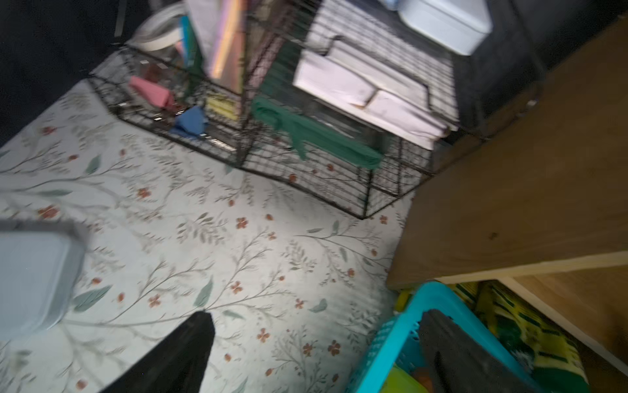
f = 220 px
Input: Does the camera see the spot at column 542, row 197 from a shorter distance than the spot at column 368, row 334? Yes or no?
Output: Yes.
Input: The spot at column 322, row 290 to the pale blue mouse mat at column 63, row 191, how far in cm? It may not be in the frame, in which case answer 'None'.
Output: None
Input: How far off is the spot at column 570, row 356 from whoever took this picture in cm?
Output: The depth is 30.7 cm.
